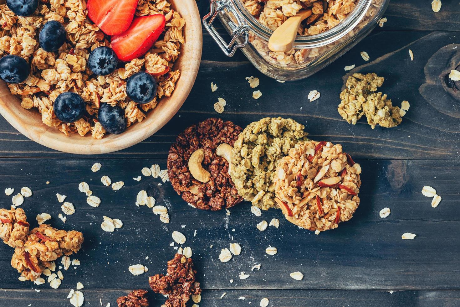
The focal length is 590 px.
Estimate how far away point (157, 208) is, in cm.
36.9
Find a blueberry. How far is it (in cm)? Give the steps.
Location: (141, 87)
Edge pixels: (136, 72), (146, 103)
Size in the image = sqrt((146 - 136)^2 + (103 - 72)^2) = 33 px
Actual size: about 1.7 cm
Distance from the camera = focal length * actual size / size in the image = 590 * 1.7 / 33 = 30.4 cm
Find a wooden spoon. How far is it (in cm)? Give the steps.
Location: (287, 32)
Edge pixels: (272, 50), (308, 8)
Size in the image = sqrt((308 - 272)^2 + (50 - 8)^2) = 55 px
Actual size: about 2.8 cm
Distance from the camera = focal length * actual size / size in the image = 590 * 2.8 / 55 = 30.0 cm
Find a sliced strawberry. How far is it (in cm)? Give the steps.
Location: (138, 37)
Edge pixels: (116, 54), (164, 16)
Size in the image = sqrt((164 - 116)^2 + (54 - 16)^2) = 61 px
Actual size: about 3.2 cm
Distance from the camera = focal length * actual size / size in the image = 590 * 3.2 / 61 = 31.0 cm
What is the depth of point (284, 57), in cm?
31.1
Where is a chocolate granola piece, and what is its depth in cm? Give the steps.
Location: (210, 163)
Edge pixels: (203, 121), (205, 209)
Size in the image = sqrt((205 - 203)^2 + (209 - 121)^2) = 88 px
Actual size: about 5.4 cm
Distance from the camera = focal length * actual size / size in the image = 590 * 5.4 / 88 = 36.2 cm
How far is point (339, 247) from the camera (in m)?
0.371
